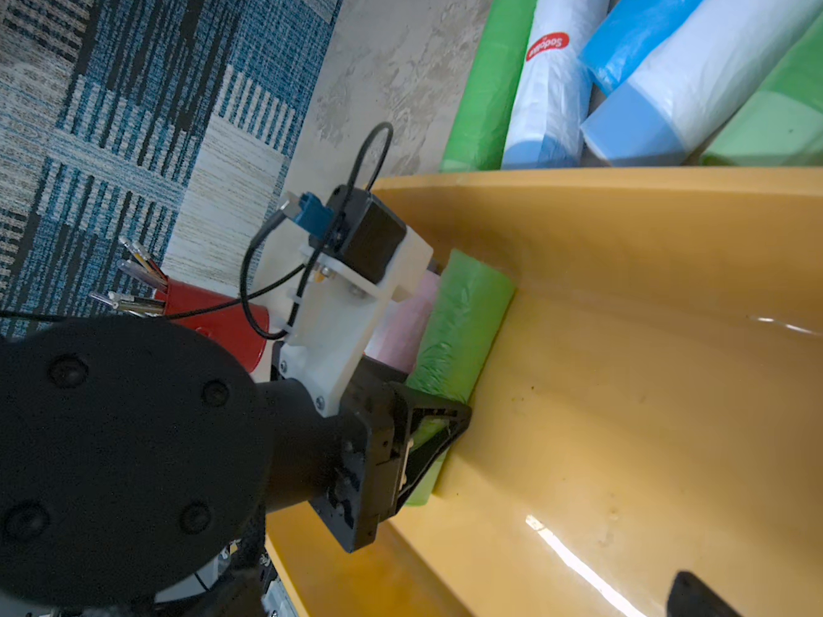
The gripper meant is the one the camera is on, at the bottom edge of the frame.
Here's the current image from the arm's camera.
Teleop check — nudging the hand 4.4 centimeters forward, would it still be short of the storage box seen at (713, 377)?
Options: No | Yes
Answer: Yes
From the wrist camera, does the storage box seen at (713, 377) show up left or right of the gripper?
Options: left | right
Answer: right
